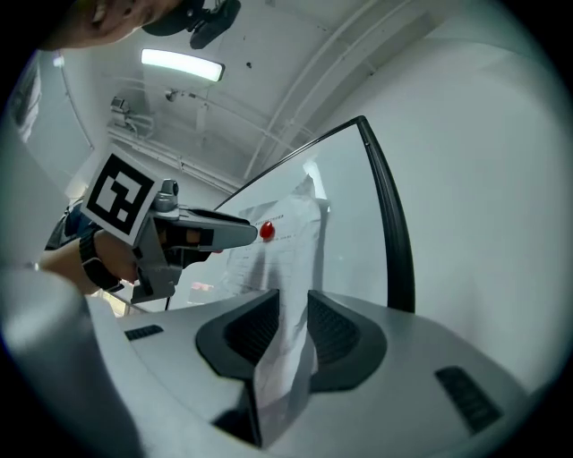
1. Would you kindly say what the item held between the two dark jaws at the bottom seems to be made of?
It seems to be made of thin white paper.
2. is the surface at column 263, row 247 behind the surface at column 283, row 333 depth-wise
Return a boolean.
True
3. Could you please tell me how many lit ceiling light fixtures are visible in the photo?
Just one
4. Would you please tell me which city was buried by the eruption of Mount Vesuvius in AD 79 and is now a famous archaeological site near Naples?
The city was Pompeii.
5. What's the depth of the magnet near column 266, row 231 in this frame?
About 22.1 centimetres.
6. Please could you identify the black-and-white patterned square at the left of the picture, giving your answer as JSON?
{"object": "fiducial marker"}
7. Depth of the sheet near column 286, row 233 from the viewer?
About 19.5 centimetres.
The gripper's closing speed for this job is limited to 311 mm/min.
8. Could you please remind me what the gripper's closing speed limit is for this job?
311 mm/min
